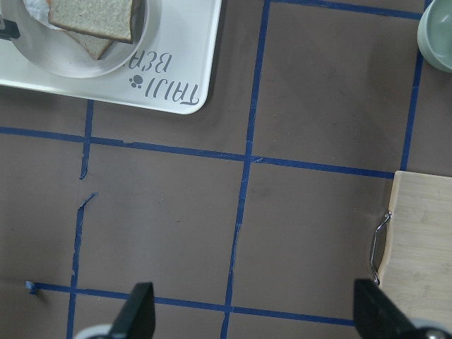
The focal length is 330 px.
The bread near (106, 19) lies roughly 42 cm from the fingertips.
